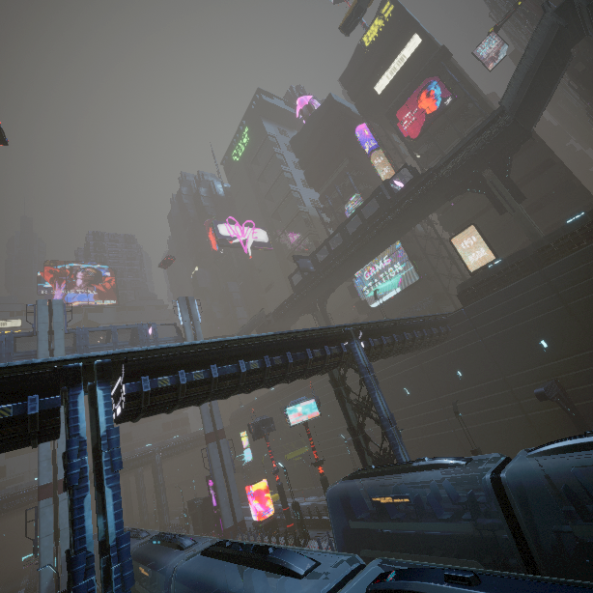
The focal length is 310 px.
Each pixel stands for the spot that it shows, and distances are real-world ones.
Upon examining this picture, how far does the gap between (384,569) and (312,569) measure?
7.08 meters

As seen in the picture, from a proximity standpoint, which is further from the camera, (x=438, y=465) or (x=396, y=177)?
(x=396, y=177)

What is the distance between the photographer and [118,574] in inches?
340

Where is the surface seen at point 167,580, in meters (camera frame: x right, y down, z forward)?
(-5.43, 11.96, 13.14)

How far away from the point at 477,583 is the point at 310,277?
38.3 m

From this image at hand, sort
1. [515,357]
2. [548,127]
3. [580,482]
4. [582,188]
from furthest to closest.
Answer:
[548,127]
[582,188]
[515,357]
[580,482]

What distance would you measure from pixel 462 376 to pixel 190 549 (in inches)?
1383

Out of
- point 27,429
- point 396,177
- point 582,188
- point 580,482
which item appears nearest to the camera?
point 580,482

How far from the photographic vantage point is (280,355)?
15427 millimetres

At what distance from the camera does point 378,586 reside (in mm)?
5195

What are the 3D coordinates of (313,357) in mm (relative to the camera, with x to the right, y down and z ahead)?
(910, 3307, 16802)

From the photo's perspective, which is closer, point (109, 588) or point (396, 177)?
point (109, 588)

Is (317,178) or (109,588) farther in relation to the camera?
(317,178)

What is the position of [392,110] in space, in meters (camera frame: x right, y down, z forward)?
(13.25, -25.70, 42.40)

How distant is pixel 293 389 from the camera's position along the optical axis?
45341 millimetres

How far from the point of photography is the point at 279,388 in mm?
48118

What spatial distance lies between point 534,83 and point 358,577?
32.5 metres

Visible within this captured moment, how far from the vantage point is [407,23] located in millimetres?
41294

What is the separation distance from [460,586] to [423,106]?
45230 millimetres

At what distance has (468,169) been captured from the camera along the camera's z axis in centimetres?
2828

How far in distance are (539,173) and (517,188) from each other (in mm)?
8861

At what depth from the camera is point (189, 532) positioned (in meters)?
41.2

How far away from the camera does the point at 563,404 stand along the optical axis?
20.5 meters
